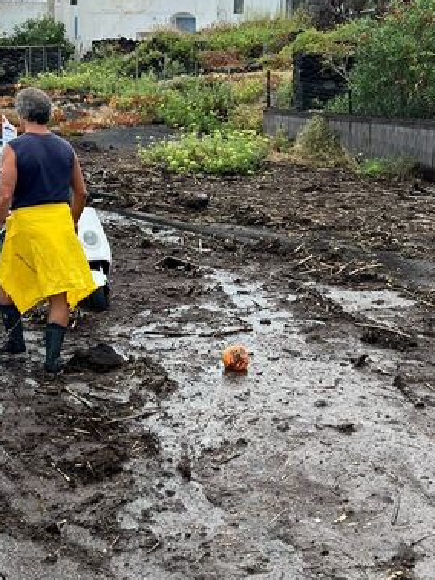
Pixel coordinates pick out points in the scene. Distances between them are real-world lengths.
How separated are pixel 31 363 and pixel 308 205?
765cm

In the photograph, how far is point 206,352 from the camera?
6.61 metres

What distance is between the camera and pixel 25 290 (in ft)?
19.7

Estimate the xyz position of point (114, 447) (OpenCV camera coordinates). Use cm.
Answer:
(-58, 88, 483)

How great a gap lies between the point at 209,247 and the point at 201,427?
5.50 m

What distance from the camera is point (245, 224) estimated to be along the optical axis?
11738 millimetres

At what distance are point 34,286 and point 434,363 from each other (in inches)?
116

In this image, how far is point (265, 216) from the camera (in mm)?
12025

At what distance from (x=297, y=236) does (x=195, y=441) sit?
20.3 ft

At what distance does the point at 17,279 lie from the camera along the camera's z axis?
603cm

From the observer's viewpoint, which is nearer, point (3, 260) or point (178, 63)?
point (3, 260)

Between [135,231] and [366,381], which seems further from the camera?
[135,231]

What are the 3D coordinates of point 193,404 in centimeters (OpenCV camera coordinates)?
(-15, 73, 555)

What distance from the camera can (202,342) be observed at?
6862mm

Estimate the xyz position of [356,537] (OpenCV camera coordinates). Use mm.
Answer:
(626, 1127, 3986)

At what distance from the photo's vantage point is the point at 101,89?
3392cm

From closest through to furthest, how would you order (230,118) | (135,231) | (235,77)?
(135,231)
(230,118)
(235,77)

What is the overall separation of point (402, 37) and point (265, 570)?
1469cm

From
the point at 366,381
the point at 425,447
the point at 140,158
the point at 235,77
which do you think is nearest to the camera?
the point at 425,447

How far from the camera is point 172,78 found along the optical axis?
36.6 m

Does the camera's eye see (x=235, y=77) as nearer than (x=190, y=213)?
No

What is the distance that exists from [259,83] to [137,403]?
26.2m

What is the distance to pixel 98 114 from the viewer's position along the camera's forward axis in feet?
93.7
